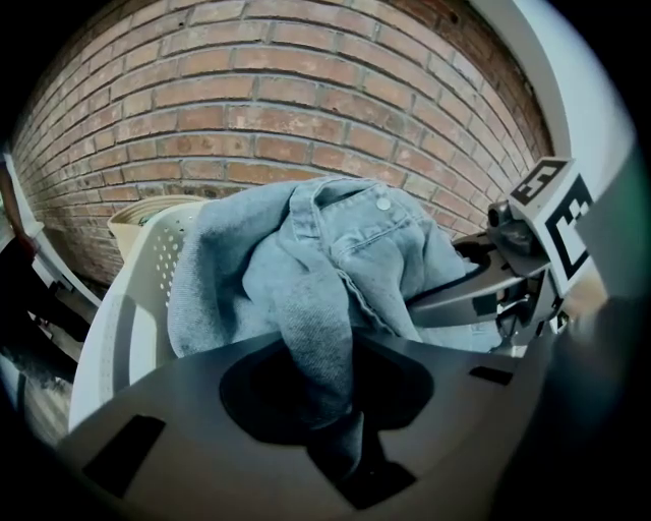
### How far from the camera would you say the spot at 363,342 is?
72 mm

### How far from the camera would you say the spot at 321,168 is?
314 mm

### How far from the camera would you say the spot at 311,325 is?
70 mm

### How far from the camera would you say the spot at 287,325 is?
70 mm

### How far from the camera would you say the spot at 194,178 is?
277 mm

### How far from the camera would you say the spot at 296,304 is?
73 mm

